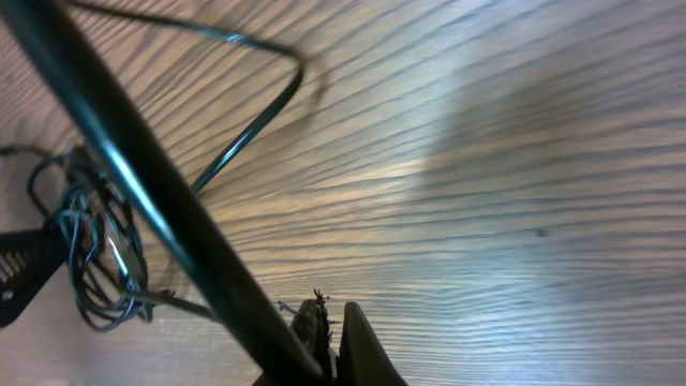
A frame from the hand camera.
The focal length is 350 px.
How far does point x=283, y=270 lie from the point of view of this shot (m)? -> In camera coordinates, point x=283, y=270 has a depth of 0.227 metres.
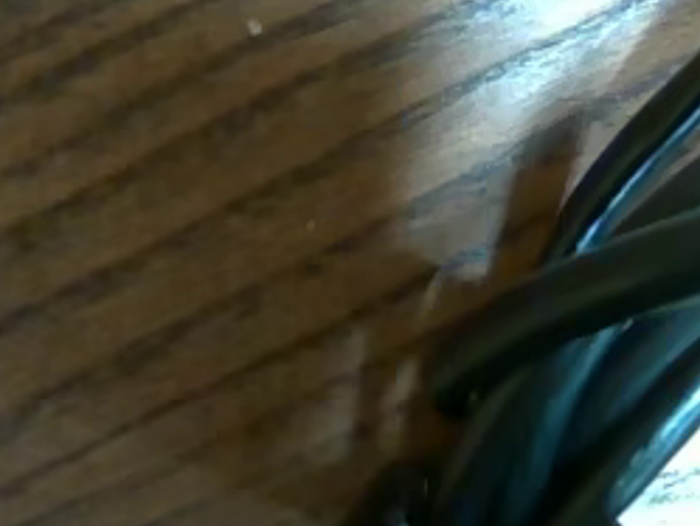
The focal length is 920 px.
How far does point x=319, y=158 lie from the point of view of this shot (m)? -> In camera coordinates, point x=319, y=158 has a depth of 0.089 metres.
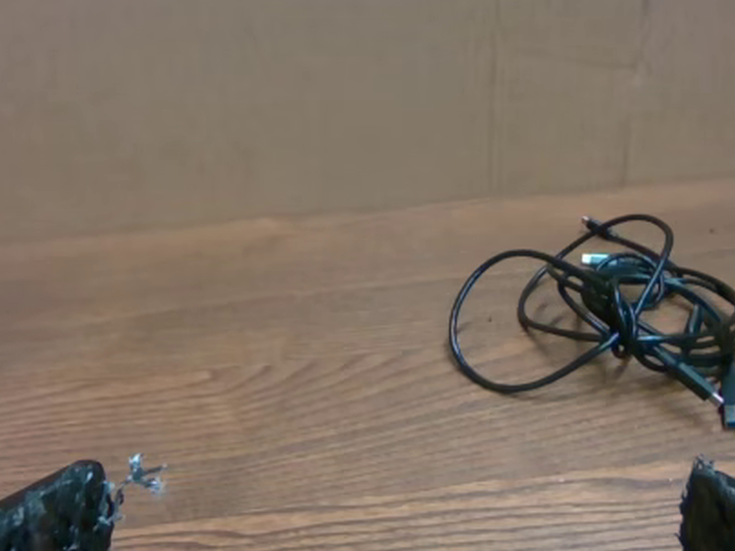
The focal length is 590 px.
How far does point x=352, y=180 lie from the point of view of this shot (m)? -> In camera coordinates, point x=352, y=180 has a depth of 0.613 metres.
